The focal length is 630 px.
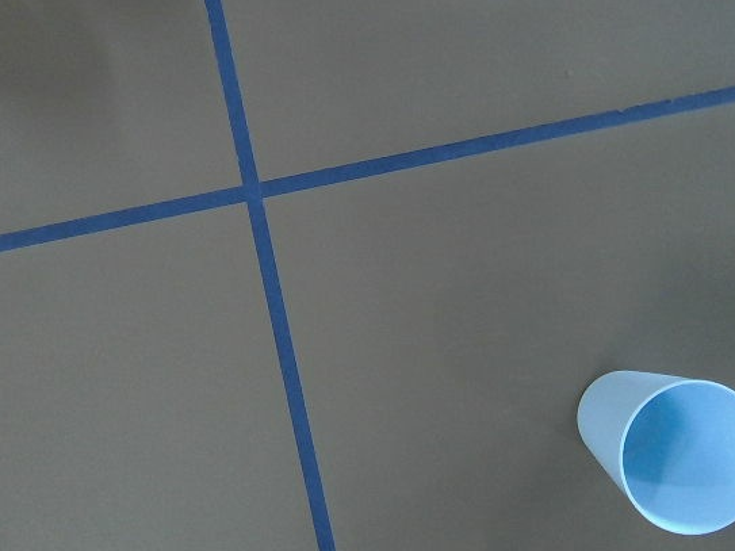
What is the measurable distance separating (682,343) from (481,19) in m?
0.24

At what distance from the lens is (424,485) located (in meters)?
0.39

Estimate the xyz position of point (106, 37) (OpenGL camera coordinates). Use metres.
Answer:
(-0.158, 0.144, -0.375)

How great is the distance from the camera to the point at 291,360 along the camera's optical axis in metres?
0.39

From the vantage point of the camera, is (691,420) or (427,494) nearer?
(691,420)

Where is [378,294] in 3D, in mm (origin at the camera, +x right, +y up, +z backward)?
(7, -12, -389)

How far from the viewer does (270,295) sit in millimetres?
385

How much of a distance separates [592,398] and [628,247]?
3.84 inches

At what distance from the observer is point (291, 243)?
385 millimetres

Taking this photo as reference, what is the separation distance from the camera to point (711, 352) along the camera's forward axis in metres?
0.40

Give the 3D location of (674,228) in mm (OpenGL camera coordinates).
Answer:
(193, 30, -398)

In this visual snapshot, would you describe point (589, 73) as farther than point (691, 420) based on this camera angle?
Yes

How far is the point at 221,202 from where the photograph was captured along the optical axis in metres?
0.38

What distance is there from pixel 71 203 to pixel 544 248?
0.954 feet

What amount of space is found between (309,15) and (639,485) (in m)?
0.34

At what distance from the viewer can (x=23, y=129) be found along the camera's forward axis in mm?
373

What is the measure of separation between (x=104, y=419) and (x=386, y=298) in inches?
7.31

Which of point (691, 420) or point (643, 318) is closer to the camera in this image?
point (691, 420)

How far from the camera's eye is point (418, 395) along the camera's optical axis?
39.2 centimetres

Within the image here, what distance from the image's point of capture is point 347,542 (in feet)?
1.29

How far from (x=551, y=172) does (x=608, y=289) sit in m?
0.08
